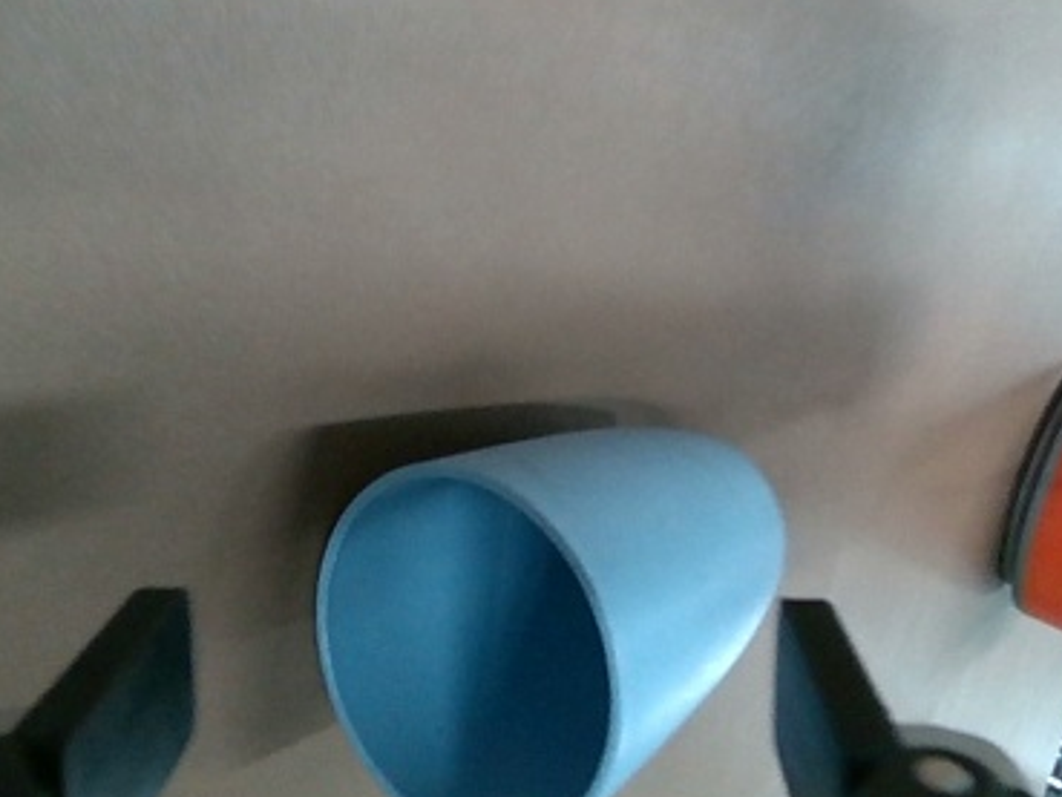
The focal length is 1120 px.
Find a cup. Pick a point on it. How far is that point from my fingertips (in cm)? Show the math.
Where the fingertips would meet: pixel (485, 672), depth ≈ 16.4 cm
Cup: pixel (620, 599), depth ≈ 19.6 cm
Ahead = object depth − fingertip depth = 19.6 − 16.4 = 3.2 cm
Right of the fingertips ≈ 2.2 cm
Down from the fingertips ≈ -0.1 cm
Distance = √(ahead² + right² + down²) = √(3.2² + 2.2² + (-0.1)²) = 3.9 cm
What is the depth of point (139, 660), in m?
0.135
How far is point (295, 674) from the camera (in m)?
0.239
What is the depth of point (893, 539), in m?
0.503
